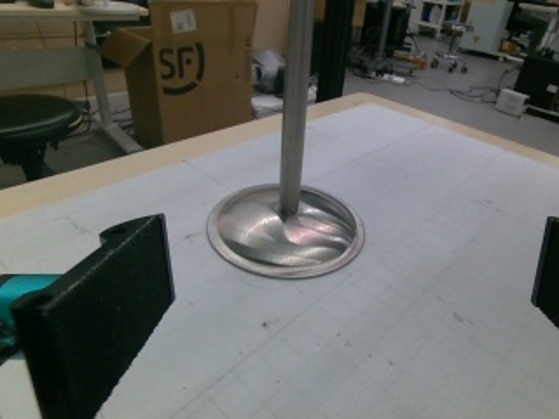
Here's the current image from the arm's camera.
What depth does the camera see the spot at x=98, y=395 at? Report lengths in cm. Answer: Approx. 6.5 cm.
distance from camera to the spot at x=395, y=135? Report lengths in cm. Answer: Approx. 61.7 cm.
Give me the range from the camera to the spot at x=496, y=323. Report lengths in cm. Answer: Approx. 28.0 cm.
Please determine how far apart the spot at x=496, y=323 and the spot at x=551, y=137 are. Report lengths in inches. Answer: Approx. 119.6 in.
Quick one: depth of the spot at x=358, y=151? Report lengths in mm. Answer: Approx. 550 mm.
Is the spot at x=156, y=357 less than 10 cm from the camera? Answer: No.
